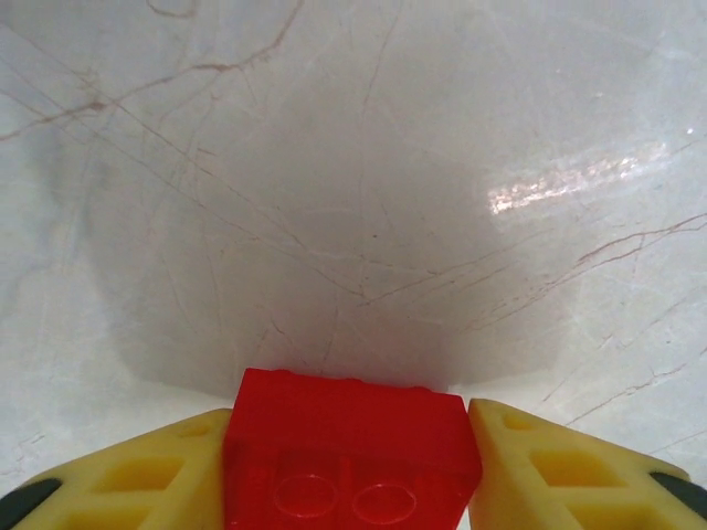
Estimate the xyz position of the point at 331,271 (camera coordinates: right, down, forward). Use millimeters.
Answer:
(-3, 1, 88)

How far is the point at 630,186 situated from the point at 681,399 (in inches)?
2.37

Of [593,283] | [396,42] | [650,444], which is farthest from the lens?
[650,444]

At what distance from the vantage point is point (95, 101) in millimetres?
74

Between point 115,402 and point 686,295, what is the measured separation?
0.432 feet

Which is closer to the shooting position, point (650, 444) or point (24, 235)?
point (24, 235)

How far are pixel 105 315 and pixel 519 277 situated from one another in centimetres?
8.8

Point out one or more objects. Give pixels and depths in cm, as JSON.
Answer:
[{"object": "red lego", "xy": [348, 442], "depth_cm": 8.2}]

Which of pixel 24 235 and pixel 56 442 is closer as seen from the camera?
pixel 24 235

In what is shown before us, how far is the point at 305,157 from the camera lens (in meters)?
0.078

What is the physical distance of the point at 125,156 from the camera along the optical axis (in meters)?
0.078

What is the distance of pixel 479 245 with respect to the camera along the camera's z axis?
0.283 ft

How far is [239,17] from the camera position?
6.8 centimetres

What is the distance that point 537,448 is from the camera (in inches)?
2.78

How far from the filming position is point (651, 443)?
0.111 m

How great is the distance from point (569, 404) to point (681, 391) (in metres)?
0.027

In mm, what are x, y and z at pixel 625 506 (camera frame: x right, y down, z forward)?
(37, 32, 57)

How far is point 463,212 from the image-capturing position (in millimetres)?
83
